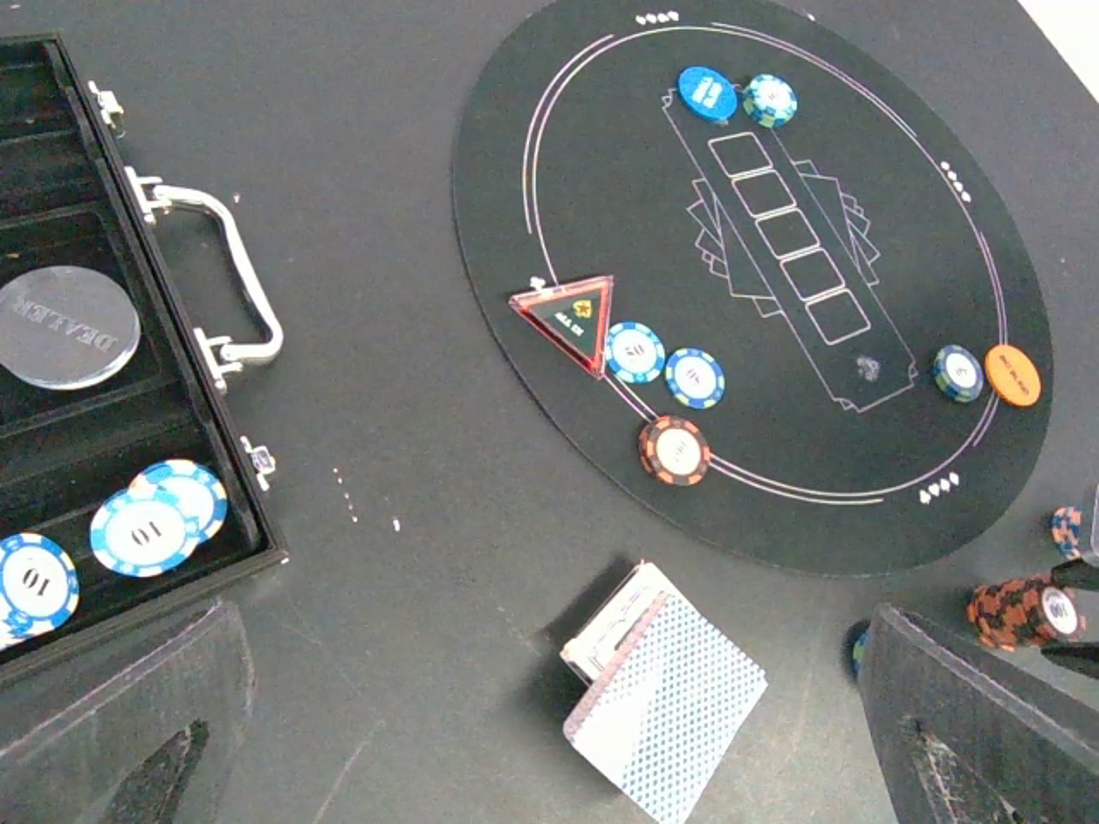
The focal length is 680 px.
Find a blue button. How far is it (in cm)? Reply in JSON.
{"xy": [708, 93], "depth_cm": 50.6}
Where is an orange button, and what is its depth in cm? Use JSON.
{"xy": [1008, 369], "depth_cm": 50.1}
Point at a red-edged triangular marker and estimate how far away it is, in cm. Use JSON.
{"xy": [570, 313], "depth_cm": 40.6}
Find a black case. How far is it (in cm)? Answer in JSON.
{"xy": [74, 447], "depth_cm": 29.7}
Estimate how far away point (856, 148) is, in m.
0.543
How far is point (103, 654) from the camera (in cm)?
28.8
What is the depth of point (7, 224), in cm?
31.5
